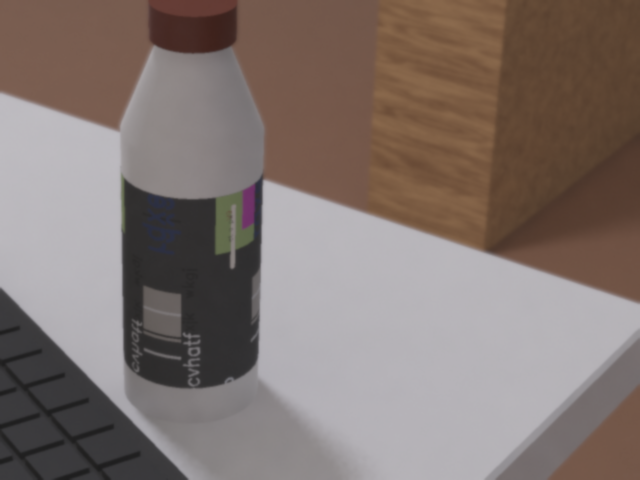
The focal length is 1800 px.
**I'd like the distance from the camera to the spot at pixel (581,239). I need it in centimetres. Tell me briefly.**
232.8 cm from the camera.

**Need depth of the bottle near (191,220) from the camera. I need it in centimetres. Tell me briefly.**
It's roughly 61.4 cm from the lens.

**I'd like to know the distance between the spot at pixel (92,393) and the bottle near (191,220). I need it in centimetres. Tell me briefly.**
Estimated: 7.7 cm.

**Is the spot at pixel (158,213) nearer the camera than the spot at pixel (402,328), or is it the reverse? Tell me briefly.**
Looks like the spot at pixel (158,213).

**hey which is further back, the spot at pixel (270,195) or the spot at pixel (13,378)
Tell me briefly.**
That's the spot at pixel (270,195).

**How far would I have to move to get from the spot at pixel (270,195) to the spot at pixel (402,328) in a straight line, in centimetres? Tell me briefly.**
roughly 12.7 cm

